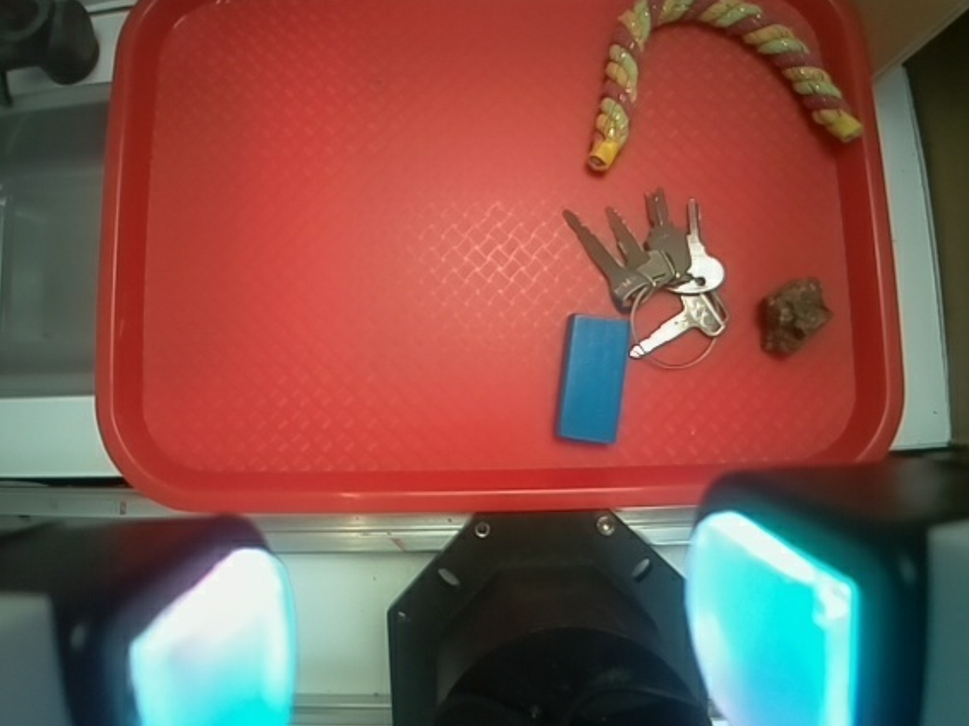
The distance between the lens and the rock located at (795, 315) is 29 cm.
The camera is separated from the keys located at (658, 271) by 30 cm.
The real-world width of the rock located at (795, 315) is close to 3 cm.
